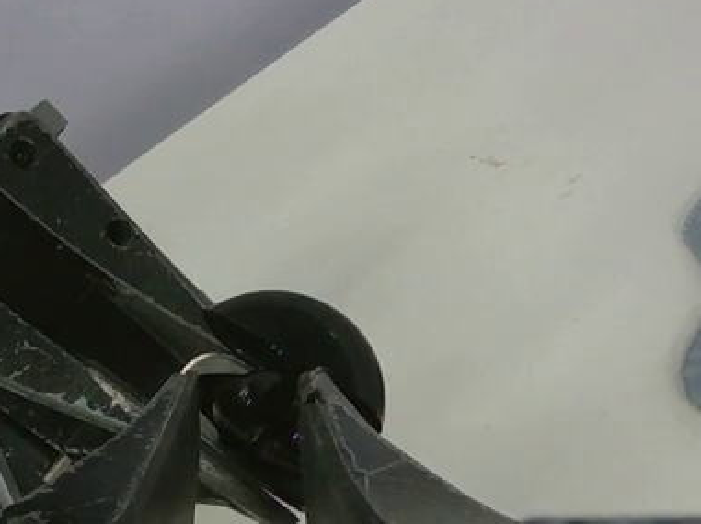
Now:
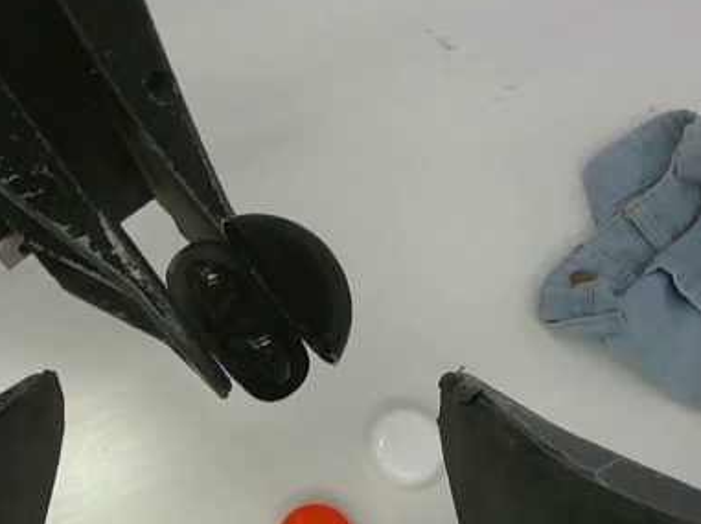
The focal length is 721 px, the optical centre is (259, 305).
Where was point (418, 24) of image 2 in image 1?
[461, 154]
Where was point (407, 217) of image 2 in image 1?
[510, 340]
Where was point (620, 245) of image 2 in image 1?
out of view
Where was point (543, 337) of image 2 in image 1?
out of view
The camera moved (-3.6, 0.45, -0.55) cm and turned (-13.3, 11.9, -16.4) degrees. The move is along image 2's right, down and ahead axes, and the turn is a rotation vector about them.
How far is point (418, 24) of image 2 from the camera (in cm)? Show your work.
Match in image 1: (461, 154)
Lens distortion: small
Corrected for the turn = (461, 154) rotated by (13.3, -11.9, 16.4) degrees = (375, 25)
Parallax in x = 375 - 418 = -43 px
Pixels from centre = 375 - 259 = 116 px
Depth = (focal length × move right - pixels from centre × move ahead) / parallax = (721 × (-3.6) - 116 × (-0.55)) / (-43) = (-2595.6 - (-63.8)) / (-43) = -2531.8 / (-43) = 58.9 cm
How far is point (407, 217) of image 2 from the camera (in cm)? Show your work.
Match in image 1: (510, 340)
Lens distortion: small
Corrected for the turn = (510, 340) rotated by (13.3, -11.9, 16.4) degrees = (358, 222)
Parallax in x = 358 - 407 = -49 px
Pixels from centre = 358 - 259 = 99 px
Depth = (focal length × move right - pixels from centre × move ahead) / parallax = (721 × (-3.6) - 99 × (-0.55)) / (-49) = (-2595.6 - (-54.45)) / (-49) = -2541.15 / (-49) = 51.9 cm
